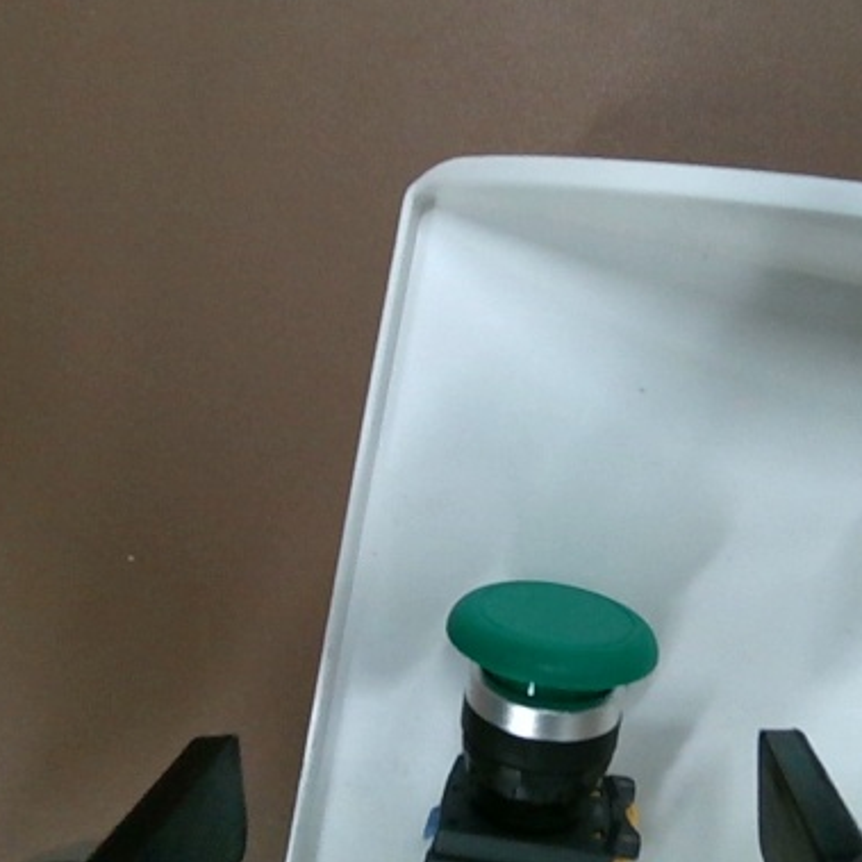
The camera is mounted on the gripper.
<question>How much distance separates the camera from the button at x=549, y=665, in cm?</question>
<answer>Somewhere near 14.6 cm.</answer>
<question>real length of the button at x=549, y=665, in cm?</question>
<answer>around 3.7 cm</answer>
